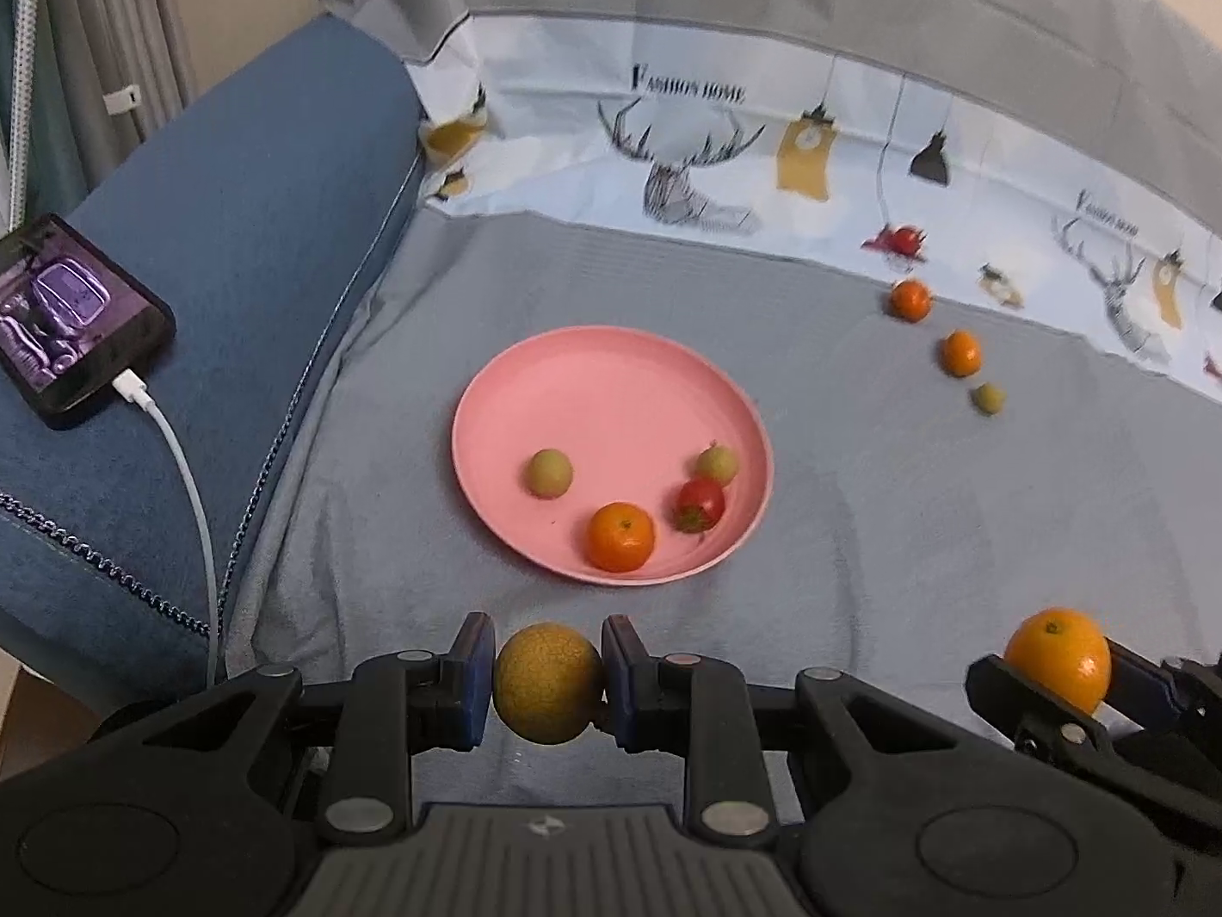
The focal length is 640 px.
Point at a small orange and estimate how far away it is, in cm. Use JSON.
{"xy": [618, 529], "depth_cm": 34.8}
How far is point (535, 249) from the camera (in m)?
0.54
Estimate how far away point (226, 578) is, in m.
0.30
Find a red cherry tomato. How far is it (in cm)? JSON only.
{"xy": [699, 506], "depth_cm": 37.0}
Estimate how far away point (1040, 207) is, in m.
0.60
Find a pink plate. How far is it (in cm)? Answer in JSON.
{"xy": [632, 405], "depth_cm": 43.2}
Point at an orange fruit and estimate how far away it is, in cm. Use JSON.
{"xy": [1058, 650], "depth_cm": 13.5}
